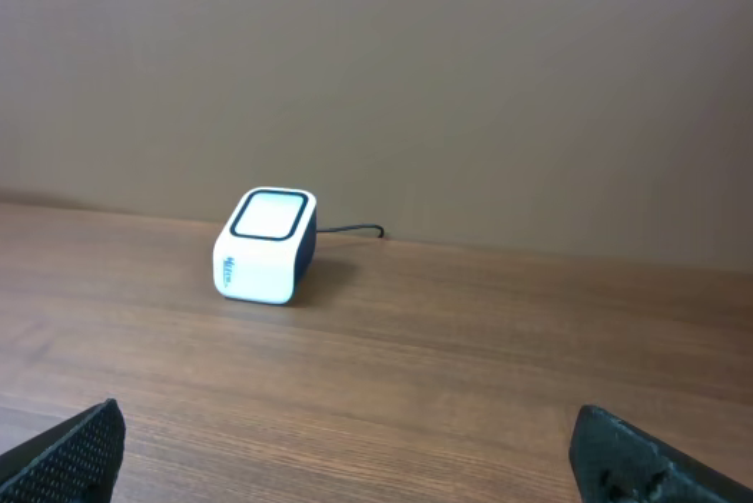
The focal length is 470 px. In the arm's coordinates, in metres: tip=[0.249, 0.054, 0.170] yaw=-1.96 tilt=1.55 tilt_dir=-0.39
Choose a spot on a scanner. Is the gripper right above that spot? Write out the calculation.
Scanner: pixel (265, 247)
Going straight down, the gripper lands: below the image
Error right in the image ≈ -0.084 m
Error up in the image ≈ 0.357 m
Image right, in the arm's axes = (cos(yaw), sin(yaw)) = (cos(-1.96), sin(-1.96)) = (-0.379, -0.925)
Image up, in the arm's axes = (-sin(yaw), cos(yaw)) = (0.925, -0.379)
Move = error right × image right + error up × image up = -0.084 × (-0.379, -0.925) + 0.357 × (0.925, -0.379) = (0.362, -0.058) m
New position = tip + move = (0.249, 0.054) + (0.362, -0.058) = (0.611, -0.004) m
Distance to move = √(0.362² + (-0.058)²) = 0.367 m
Lined up (within 0.02 m)? 0.367 ≥ 0.02, so no
